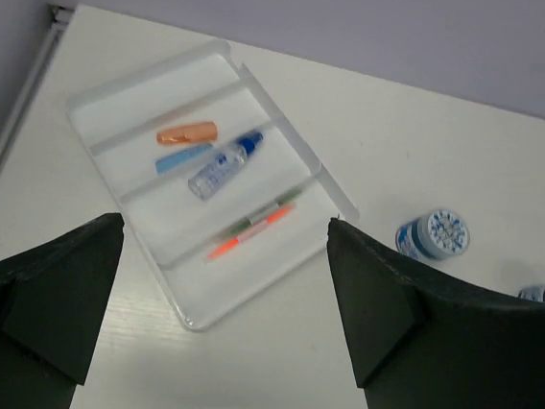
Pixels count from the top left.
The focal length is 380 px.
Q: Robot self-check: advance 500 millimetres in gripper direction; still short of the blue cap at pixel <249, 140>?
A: No
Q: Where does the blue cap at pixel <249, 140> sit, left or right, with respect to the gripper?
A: Right
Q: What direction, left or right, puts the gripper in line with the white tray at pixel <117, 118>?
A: Left
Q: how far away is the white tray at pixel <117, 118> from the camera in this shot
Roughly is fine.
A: 528 millimetres
